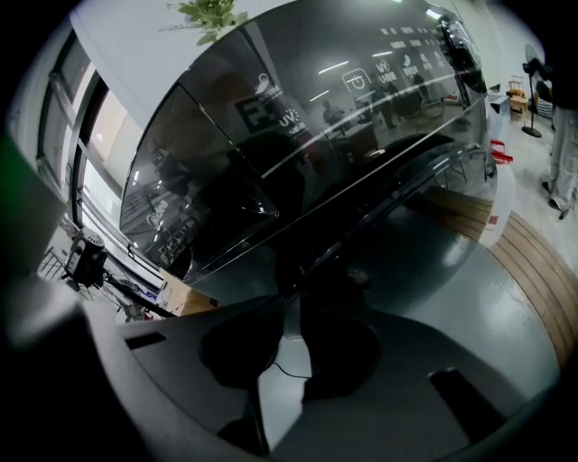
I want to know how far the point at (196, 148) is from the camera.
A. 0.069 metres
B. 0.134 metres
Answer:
A.
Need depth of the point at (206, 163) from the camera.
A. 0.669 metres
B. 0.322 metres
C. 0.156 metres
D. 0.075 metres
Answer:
D.
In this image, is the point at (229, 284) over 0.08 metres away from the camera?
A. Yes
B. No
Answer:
A.
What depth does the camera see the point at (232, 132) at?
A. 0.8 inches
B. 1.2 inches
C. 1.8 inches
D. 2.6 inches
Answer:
D.
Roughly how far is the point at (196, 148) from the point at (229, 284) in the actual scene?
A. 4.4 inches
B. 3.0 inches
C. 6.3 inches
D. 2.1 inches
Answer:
C.
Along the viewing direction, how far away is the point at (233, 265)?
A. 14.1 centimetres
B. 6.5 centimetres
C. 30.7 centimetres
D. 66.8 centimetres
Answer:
A.
